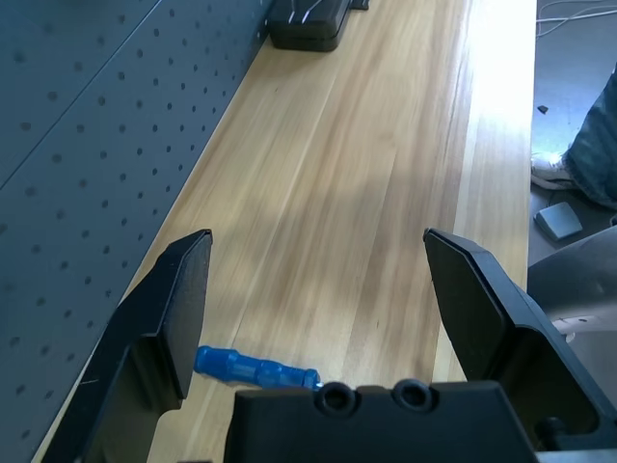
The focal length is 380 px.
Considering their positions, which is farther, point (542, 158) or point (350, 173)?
point (542, 158)

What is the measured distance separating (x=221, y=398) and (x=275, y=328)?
58 mm

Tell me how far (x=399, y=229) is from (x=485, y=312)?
214 millimetres

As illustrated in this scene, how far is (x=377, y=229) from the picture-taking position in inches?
11.94

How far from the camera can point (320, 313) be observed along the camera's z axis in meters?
0.27

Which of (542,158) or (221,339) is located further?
(542,158)

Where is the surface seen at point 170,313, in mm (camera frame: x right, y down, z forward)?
(-31, 18, 84)

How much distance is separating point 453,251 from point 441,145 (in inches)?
9.92

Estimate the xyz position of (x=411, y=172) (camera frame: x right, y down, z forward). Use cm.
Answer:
(8.7, -5.2, 32.5)

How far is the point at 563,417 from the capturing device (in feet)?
0.24

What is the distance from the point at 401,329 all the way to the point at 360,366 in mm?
38

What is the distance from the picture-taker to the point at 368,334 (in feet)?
0.85

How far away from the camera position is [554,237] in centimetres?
103.6

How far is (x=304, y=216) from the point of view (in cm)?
32.0

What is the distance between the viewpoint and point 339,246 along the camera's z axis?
0.984 ft

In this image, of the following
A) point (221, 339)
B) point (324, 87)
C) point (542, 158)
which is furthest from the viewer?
point (542, 158)

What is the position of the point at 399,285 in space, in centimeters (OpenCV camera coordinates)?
(6.6, 3.7, 27.6)

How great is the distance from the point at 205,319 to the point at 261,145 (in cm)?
17.4

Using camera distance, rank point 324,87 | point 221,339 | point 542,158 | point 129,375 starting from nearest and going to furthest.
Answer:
point 129,375 < point 221,339 < point 324,87 < point 542,158

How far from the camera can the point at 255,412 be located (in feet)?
0.20

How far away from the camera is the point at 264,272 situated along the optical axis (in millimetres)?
297

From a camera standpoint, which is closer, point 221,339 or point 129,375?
point 129,375

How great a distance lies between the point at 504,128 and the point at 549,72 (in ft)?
4.67
